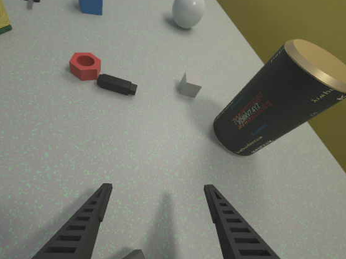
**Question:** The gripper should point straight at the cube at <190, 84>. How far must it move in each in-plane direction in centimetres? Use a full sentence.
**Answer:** Lining up the fingers on the cube at <190, 84> means moving them 4.3cm to the right and 3.9cm up.

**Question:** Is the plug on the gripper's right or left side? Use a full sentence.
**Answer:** The side of the gripper that the plug is on is the left.

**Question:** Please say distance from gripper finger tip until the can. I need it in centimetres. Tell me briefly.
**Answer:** Right now, the can is 12.8cm from the gripper tips.

